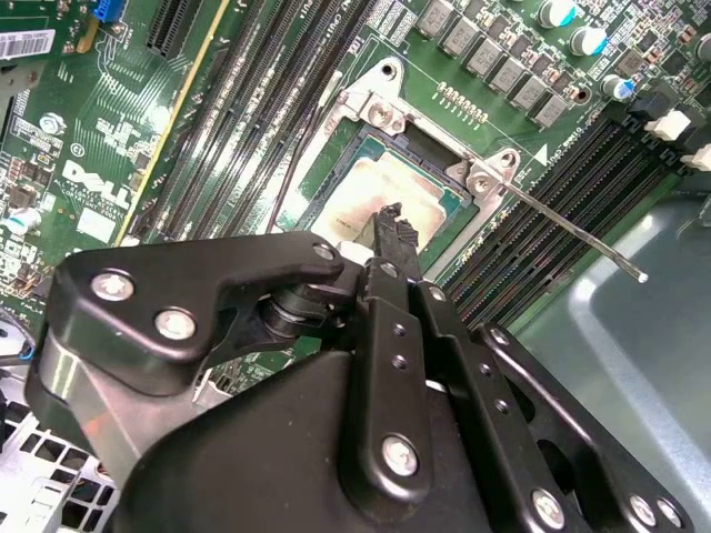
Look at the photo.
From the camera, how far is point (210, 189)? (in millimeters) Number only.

170

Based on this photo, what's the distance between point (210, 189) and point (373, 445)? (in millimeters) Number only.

134

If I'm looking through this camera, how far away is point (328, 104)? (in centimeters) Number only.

15.6

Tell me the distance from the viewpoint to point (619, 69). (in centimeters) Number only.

14.9

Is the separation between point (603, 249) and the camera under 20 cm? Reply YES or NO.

YES

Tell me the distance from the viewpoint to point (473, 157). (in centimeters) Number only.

16.1

